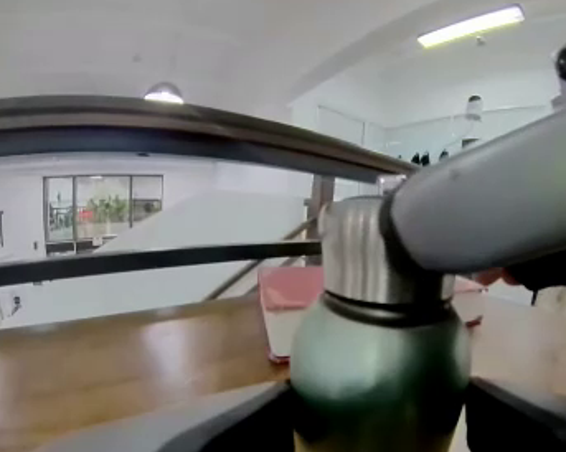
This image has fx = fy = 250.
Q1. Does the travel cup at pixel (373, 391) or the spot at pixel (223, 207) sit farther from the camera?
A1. the spot at pixel (223, 207)

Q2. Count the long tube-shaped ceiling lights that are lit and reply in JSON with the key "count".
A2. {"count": 1}

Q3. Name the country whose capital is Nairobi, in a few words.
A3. Kenya

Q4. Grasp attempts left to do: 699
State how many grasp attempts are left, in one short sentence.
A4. There are 699 grasp attempts left.

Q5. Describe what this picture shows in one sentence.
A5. A gripper holds a green bottle with a metal cap above a wooden surface, with a red and white object behind it, dark railings, and a white-walled room with a window in the background.

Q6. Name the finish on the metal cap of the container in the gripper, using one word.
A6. Brushed

